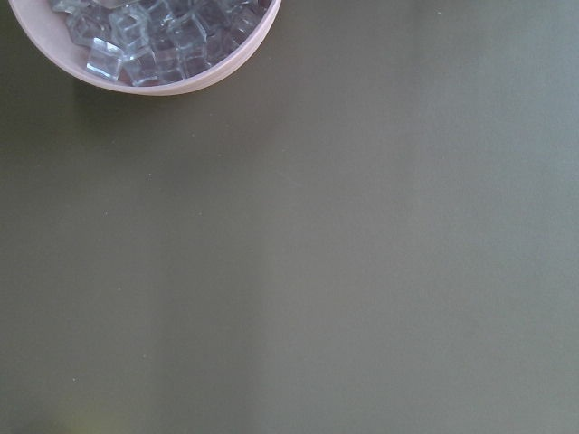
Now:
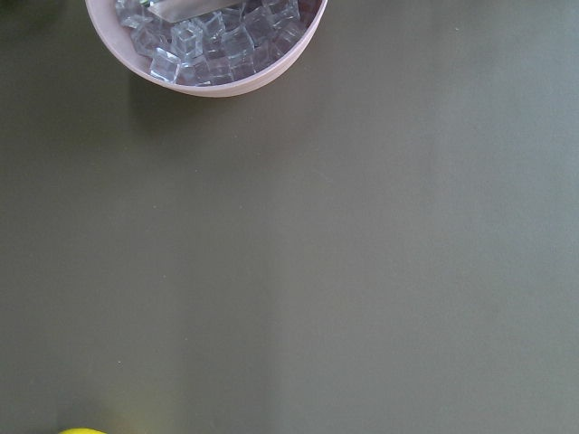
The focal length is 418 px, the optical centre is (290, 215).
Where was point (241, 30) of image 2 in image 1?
[189, 17]
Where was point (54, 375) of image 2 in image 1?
[5, 393]
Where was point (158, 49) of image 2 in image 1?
[95, 39]
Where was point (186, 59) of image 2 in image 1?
[129, 50]
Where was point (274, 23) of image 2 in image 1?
[229, 9]
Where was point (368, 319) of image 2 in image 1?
[338, 334]
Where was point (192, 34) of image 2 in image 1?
[135, 21]
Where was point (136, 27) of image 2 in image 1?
[71, 12]
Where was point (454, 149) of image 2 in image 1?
[434, 150]
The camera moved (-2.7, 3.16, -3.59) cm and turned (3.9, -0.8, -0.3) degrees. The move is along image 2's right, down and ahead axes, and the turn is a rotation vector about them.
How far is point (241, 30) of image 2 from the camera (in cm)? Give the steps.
In image 1: (189, 17)
Lens distortion: small
Without the rotation = (189, 17) rotated by (-3.9, 0.8, 0.3) degrees = (199, 51)
Disparity in x = 199 - 241 = -42 px
Pixels from centre = 199 - 290 = -91 px
Depth = (focal length · move right - pixels from centre · move ahead) / disparity = (418 · (-2.7) - (-91) · (-3.59)) / (-42) = (-1128.6 - 326.69) / (-42) = -1455.29 / (-42) = 34.6 cm
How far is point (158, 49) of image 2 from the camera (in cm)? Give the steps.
In image 1: (95, 39)
Lens distortion: small
Without the rotation = (95, 39) rotated by (-3.9, 0.8, 0.3) degrees = (108, 72)
Disparity in x = 108 - 158 = -50 px
Pixels from centre = 108 - 290 = -182 px
Depth = (focal length · move right - pixels from centre · move ahead) / disparity = (418 · (-2.7) - (-182) · (-3.59)) / (-50) = (-1128.6 - 653.38) / (-50) = -1781.98 / (-50) = 35.6 cm
